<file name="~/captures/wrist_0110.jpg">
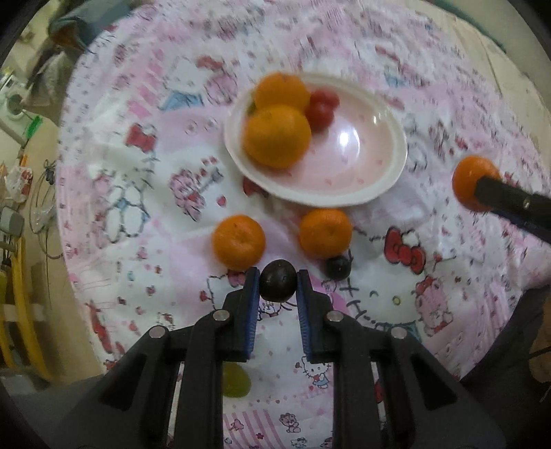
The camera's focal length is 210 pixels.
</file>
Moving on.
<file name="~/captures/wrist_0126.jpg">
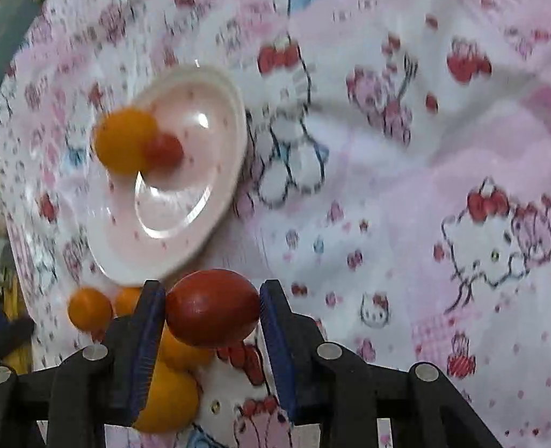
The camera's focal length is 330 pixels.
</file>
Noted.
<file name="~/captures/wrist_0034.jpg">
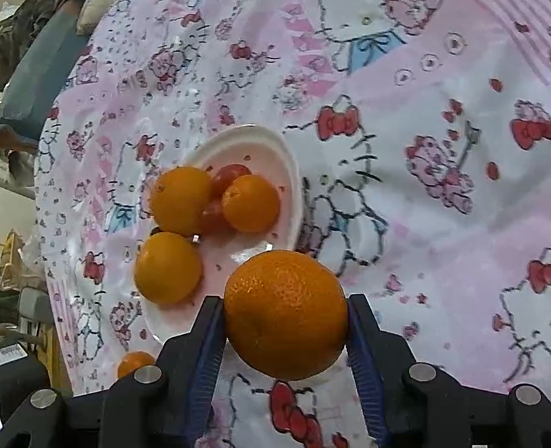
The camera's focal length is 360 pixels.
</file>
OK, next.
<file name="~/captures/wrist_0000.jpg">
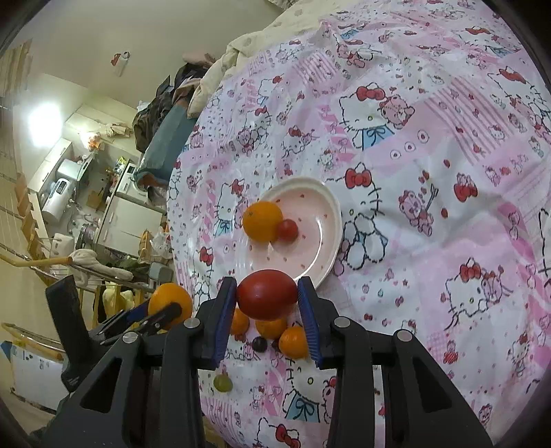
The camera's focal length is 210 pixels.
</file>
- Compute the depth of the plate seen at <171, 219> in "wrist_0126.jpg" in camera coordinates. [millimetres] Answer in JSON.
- {"value_mm": 262}
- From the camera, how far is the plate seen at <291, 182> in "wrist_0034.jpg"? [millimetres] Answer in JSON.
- {"value_mm": 252}
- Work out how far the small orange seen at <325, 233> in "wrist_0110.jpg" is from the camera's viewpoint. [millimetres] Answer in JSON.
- {"value_mm": 162}
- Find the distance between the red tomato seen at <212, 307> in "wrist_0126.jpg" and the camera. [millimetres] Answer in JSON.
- {"value_mm": 109}
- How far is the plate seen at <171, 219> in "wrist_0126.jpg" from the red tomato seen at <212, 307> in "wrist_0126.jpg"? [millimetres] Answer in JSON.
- {"value_mm": 169}
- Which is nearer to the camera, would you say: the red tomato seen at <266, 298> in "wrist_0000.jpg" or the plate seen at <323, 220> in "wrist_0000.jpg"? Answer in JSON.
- {"value": "red tomato"}
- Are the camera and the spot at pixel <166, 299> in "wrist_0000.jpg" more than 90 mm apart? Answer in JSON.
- {"value": true}
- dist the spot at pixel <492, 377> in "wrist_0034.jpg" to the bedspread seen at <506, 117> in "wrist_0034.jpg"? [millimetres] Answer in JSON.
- {"value_mm": 141}
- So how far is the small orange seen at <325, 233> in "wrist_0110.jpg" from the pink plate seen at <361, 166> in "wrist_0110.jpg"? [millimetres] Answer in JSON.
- {"value_mm": 98}
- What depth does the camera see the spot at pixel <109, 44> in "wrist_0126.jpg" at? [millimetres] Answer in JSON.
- {"value_mm": 374}
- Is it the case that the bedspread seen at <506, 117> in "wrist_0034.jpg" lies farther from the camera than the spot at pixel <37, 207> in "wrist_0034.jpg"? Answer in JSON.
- {"value": false}
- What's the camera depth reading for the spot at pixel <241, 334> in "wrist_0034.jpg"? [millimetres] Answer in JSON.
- {"value_mm": 110}
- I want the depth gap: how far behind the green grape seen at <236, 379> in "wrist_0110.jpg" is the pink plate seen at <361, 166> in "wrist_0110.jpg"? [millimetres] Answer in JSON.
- {"value_mm": 82}
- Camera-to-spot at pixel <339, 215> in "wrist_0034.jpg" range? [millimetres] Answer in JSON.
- {"value_mm": 231}
